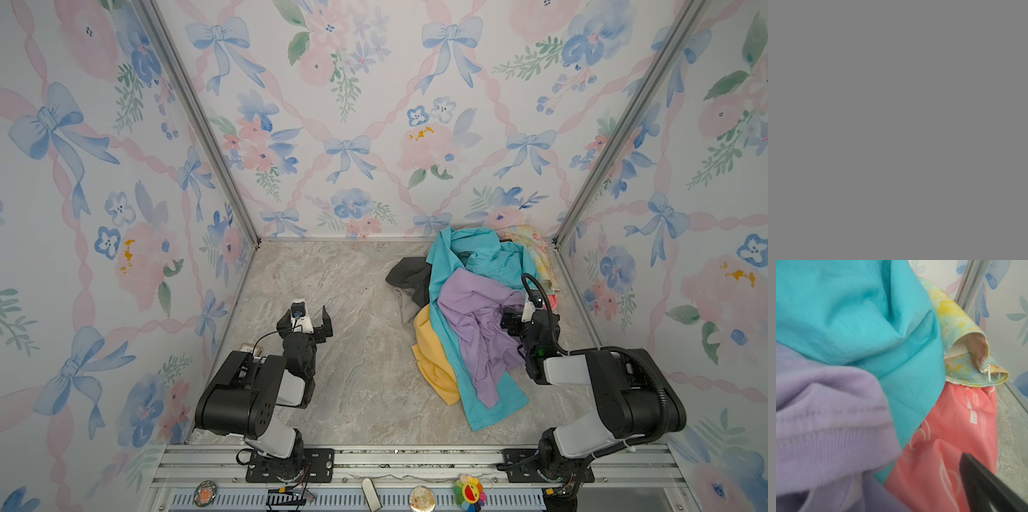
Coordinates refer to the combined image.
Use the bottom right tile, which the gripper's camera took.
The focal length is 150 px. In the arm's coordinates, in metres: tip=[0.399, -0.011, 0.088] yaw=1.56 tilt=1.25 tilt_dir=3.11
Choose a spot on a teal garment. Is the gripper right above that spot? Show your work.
Teal garment: pixel (821, 308)
Where the gripper would land: (883, 477)
Gap right in the image ~ -0.040 m
Gap up in the image ~ 0.053 m
Image right, in the arm's axes = (cos(yaw), sin(yaw)) = (cos(1.56), sin(1.56)) = (0.011, 1.000)
Image up, in the arm's axes = (-sin(yaw), cos(yaw)) = (-1.000, 0.011)
Move = gap right * image right + gap up * image up = -0.040 * (0.011, 1.000) + 0.053 * (-1.000, 0.011) = (-0.053, -0.039) m
New position = tip + move = (0.399, -0.011) + (-0.053, -0.039) = (0.346, -0.050) m
Length of the move = sqrt((-0.053)**2 + (-0.039)**2) = 0.066 m
Lined up (within 0.02 m)? 0.066 >= 0.02, so no
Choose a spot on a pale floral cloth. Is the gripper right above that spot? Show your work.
Pale floral cloth: pixel (965, 356)
Where the gripper would land: (883, 477)
Gap right in the image ~ 0.095 m
Gap up in the image ~ 0.114 m
Image right, in the arm's axes = (cos(yaw), sin(yaw)) = (cos(1.56), sin(1.56)) = (0.011, 1.000)
Image up, in the arm's axes = (-sin(yaw), cos(yaw)) = (-1.000, 0.011)
Move = gap right * image right + gap up * image up = 0.095 * (0.011, 1.000) + 0.114 * (-1.000, 0.011) = (-0.113, 0.096) m
New position = tip + move = (0.399, -0.011) + (-0.113, 0.096) = (0.286, 0.085) m
Length of the move = sqrt((-0.113)**2 + 0.096**2) = 0.148 m
Lined up (within 0.02 m)? 0.148 >= 0.02, so no
